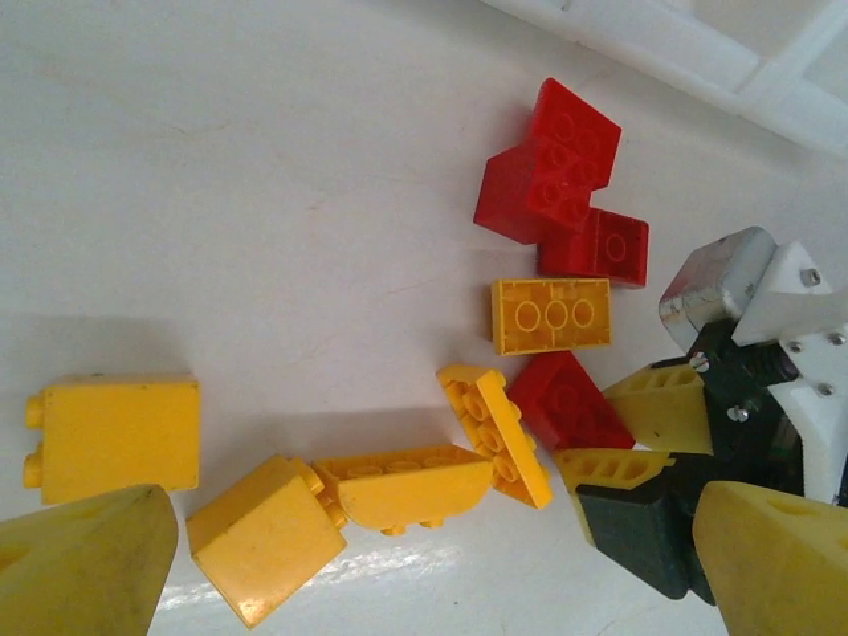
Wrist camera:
To grasp the yellow brick at (119, 431), the jaws have to slide left.
Projected onto the approach axis, the distance from the fingertips to the yellow brick at (119, 431) comes to 1.8 inches.
